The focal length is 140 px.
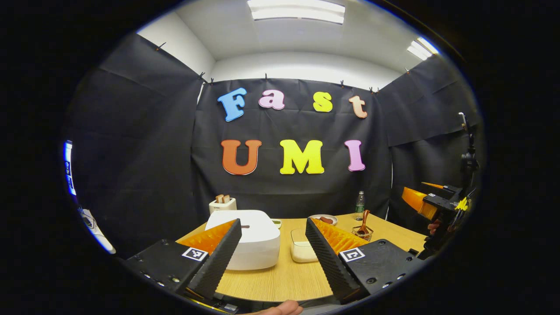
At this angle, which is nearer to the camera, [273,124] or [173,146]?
[173,146]

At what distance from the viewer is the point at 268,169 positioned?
3.308ft

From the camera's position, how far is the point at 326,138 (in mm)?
1037

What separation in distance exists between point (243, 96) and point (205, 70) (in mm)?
810

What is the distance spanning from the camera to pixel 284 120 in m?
1.046

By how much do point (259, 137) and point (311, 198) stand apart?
0.657m

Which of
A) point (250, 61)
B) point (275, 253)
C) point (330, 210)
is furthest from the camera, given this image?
point (250, 61)

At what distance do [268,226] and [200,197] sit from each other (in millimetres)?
799

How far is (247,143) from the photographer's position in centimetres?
102.3

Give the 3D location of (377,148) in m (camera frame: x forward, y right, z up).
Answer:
(0.946, 0.807, 0.112)

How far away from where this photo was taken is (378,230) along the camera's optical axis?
48.4 centimetres

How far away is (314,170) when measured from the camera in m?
1.019

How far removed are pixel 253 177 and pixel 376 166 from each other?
97.7 centimetres

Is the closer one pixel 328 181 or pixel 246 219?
pixel 246 219

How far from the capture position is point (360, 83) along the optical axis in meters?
1.112

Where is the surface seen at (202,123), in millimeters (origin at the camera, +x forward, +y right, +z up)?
(978, -626, 341)

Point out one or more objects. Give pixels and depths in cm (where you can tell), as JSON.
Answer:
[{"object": "wooden bench", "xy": [280, 280]}, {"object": "white rice cooker", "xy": [251, 238], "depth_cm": 30.6}]

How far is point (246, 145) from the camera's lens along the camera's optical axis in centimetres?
102.4
